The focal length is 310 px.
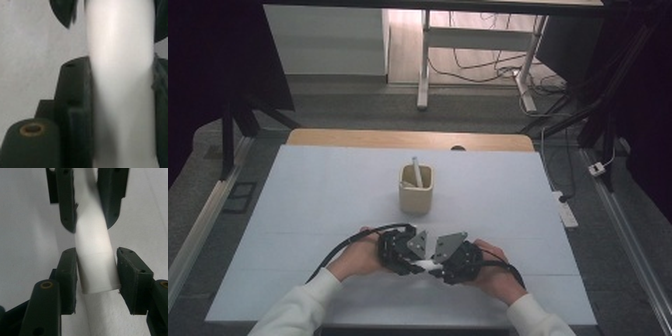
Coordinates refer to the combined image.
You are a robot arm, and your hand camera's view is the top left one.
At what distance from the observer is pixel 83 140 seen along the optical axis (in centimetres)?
7.0

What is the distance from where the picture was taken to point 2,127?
0.443ft

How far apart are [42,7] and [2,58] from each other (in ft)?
0.096

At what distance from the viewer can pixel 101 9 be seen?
0.289 feet

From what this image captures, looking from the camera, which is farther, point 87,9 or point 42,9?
point 42,9

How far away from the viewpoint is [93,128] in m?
0.083

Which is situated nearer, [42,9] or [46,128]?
[46,128]

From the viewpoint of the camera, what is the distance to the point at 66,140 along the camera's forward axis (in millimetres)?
71

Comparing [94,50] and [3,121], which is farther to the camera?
[3,121]

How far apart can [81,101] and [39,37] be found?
77 millimetres

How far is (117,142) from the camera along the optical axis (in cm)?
8.1

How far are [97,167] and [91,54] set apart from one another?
3.1 cm

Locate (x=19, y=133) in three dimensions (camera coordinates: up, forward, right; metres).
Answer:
(-0.011, 0.069, -0.014)

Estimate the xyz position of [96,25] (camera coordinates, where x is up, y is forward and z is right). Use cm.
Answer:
(1.6, 8.8, 0.3)

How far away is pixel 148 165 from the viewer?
0.264 feet

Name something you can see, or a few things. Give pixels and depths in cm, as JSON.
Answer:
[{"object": "marker", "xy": [121, 13], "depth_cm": 8.6}]

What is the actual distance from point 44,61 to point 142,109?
0.068 metres

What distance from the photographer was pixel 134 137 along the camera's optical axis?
81 mm
